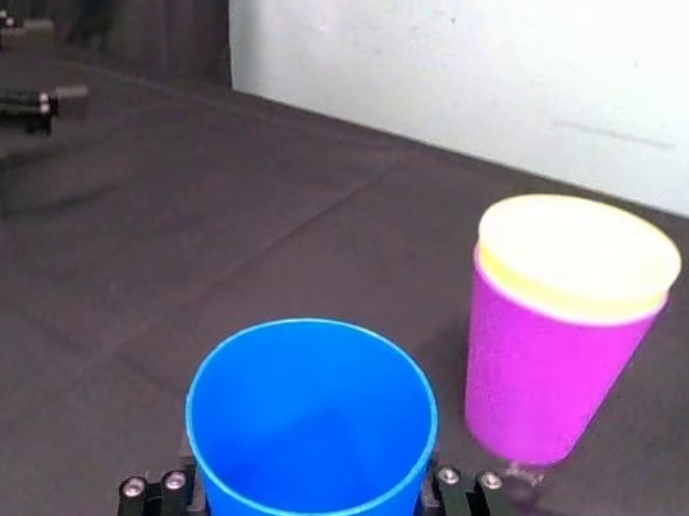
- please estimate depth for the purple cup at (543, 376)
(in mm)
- 205 mm
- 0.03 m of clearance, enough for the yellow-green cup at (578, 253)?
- nope
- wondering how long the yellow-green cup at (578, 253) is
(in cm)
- 10.4 cm
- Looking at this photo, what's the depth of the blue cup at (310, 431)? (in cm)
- 18.2 cm
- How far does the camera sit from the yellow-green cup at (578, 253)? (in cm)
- 20.0 cm
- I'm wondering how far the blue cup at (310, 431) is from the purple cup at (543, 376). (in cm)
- 8.6 cm
